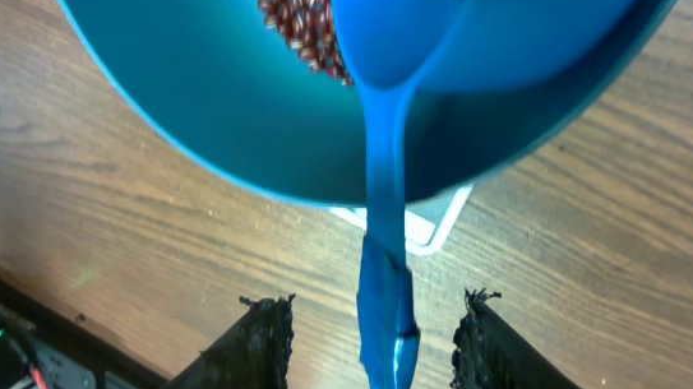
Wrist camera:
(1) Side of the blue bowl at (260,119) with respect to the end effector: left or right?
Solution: left
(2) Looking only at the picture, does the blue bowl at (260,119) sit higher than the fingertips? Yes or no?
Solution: yes
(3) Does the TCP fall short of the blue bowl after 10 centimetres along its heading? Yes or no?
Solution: no
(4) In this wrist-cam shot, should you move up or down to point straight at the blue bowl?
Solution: up
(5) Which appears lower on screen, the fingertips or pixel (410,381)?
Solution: pixel (410,381)
